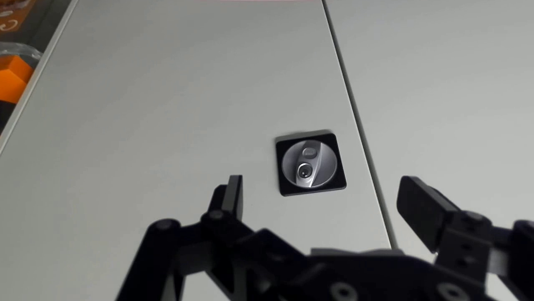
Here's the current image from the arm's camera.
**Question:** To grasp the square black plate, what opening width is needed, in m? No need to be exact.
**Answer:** The real width of the square black plate is roughly 0.09 m.

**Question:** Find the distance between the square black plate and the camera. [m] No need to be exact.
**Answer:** The distance between the lens and the square black plate is 0.38 m.

